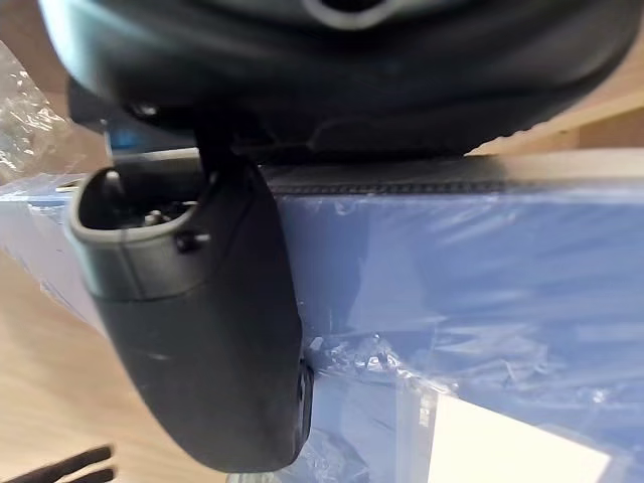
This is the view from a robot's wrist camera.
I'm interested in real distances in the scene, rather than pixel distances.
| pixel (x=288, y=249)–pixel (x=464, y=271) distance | 3.9 cm. |
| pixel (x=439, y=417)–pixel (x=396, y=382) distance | 1.7 cm. |
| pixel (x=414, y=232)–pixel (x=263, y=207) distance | 3.1 cm. |
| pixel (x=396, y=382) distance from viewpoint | 8.9 cm. |
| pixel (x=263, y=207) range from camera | 6.2 cm. |
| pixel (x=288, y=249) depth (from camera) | 7.2 cm. |
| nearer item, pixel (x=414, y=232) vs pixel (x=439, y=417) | Pixel (x=414, y=232). |
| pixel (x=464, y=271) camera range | 6.2 cm. |
